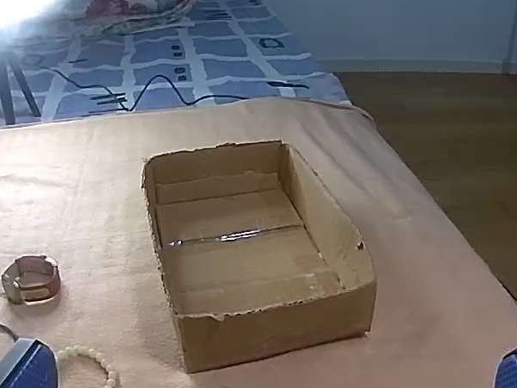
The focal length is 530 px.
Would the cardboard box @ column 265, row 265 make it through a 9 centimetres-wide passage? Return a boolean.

False

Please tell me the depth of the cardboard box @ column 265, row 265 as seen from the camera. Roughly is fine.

52 centimetres

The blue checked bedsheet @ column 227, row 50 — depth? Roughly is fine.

124 centimetres

